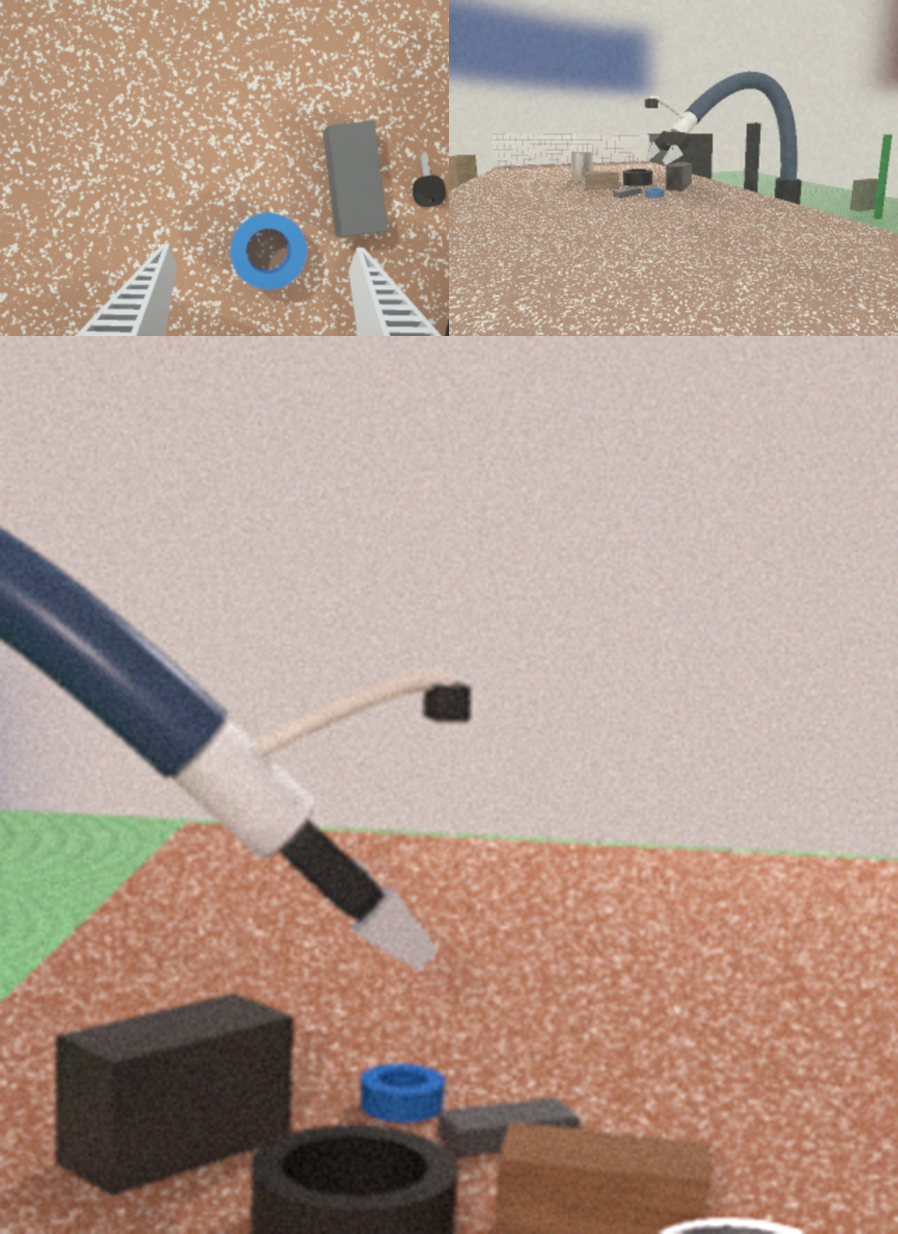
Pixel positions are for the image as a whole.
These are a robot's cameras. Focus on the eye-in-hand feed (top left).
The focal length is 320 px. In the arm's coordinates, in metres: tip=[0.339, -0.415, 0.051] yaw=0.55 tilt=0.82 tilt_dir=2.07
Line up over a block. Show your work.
Block: at (355, 179)
Where the gripper would land if lowered vertically: (256, 241)
Error right in the image ≈ 0.071 m
Error up in the image ≈ 0.047 m
Image right, in the arm's axes = (cos(yaw), sin(yaw)) = (cos(0.55), sin(0.55)) = (0.853, 0.523)
Image up, in the arm's axes = (-sin(yaw), cos(yaw)) = (-0.523, 0.853)
Move = error right × image right + error up × image up = 0.071 × (0.853, 0.523) + 0.047 × (-0.523, 0.853) = (0.036, 0.077) m
Goal = tip + move = (0.339, -0.415) + (0.036, 0.077) = (0.375, -0.338) m
Distance to move = √(0.036² + 0.077²) = 0.085 m
Lined up before moving (within 0.02 m)? 0.085 ≥ 0.02, so no
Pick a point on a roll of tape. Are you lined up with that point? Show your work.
Roll of tape: at (273, 274)
Where the gripper would land if lowered vertically: (256, 241)
Error right in the image ≈ 0.012 m
Error up in the image ≈ -0.021 m
Image right, in the arm's axes = (cos(yaw), sin(yaw)) = (cos(0.55), sin(0.55)) = (0.853, 0.523)
Image up, in the arm's axes = (-sin(yaw), cos(yaw)) = (-0.523, 0.853)
Move = error right × image right + error up × image up = 0.012 × (0.853, 0.523) + (-0.021) × (-0.523, 0.853) = (0.021, -0.012) m
Goal = tip + move = (0.339, -0.415) + (0.021, -0.012) = (0.360, -0.427) m
Distance to move = √(0.021² + (-0.012)²) = 0.024 m
Lined up (within 0.02 m)? 0.024 ≥ 0.02, so no
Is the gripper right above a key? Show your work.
Key: at (428, 186)
Where the gripper would land if lowered vertically: (256, 241)
Error right in the image ≈ 0.131 m
Error up in the image ≈ 0.044 m
Image right, in the arm's axes = (cos(yaw), sin(yaw)) = (cos(0.55), sin(0.55)) = (0.853, 0.523)
Image up, in the arm's axes = (-sin(yaw), cos(yaw)) = (-0.523, 0.853)
Move = error right × image right + error up × image up = 0.131 × (0.853, 0.523) + 0.044 × (-0.523, 0.853) = (0.089, 0.106) m
Goal = tip + move = (0.339, -0.415) + (0.089, 0.106) = (0.428, -0.309) m
Distance to move = √(0.089² + 0.106²) = 0.138 m
Lined up (within 0.02 m)? 0.138 ≥ 0.02, so no
